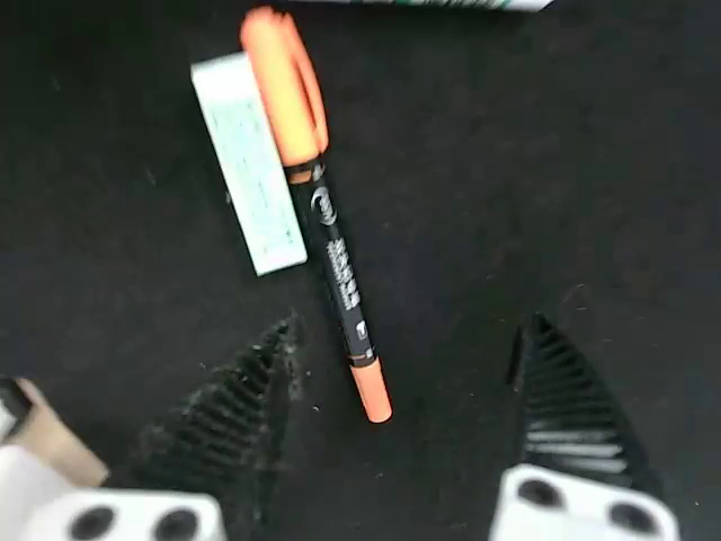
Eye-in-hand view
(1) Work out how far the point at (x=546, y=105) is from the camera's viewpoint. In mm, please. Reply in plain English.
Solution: The z-distance from the camera to the point at (x=546, y=105) is 177mm.
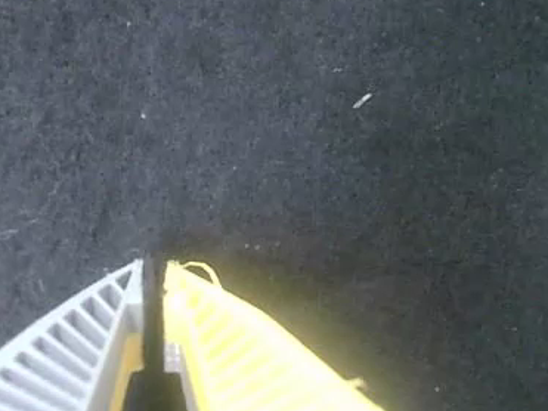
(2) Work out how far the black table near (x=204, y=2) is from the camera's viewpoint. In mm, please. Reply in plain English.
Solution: The z-distance from the camera to the black table near (x=204, y=2) is 144mm.
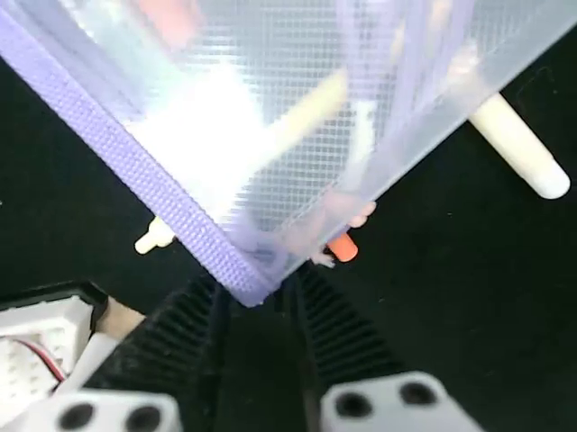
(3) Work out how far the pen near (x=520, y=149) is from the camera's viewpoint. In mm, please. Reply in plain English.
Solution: The z-distance from the camera to the pen near (x=520, y=149) is 150mm.
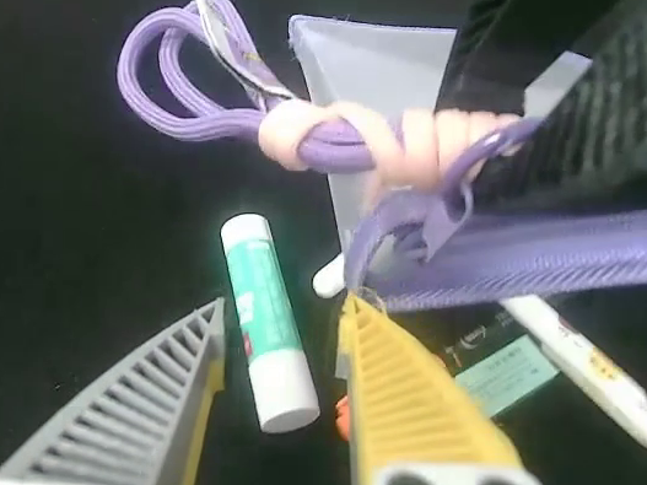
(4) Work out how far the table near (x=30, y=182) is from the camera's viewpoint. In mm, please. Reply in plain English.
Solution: The z-distance from the camera to the table near (x=30, y=182) is 262mm.
